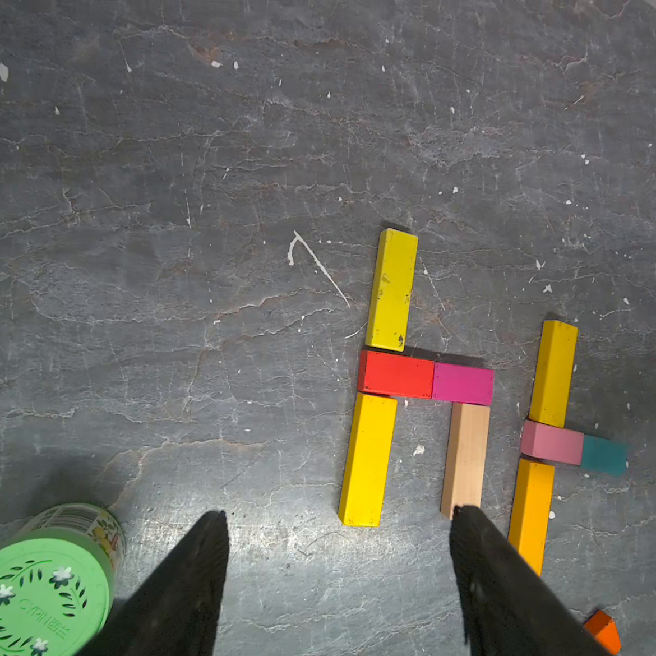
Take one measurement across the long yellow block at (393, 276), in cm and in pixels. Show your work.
Actual size ~ 8.8 cm
Opposite edges: (384, 348), (399, 231)
Size in the image = sqrt((399 - 384)**2 + (348 - 231)**2) = 118 px
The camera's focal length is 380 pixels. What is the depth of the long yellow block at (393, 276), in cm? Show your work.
Distance from the camera = focal length * actual size / size in the image = 380 * 8.8 / 118 = 28.3 cm
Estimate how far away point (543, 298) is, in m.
0.36
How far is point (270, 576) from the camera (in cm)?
26.9
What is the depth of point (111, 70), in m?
0.25
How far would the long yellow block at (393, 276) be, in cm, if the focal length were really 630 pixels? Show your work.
Distance from the camera = focal length * actual size / size in the image = 630 * 8.8 / 118 = 47.0 cm
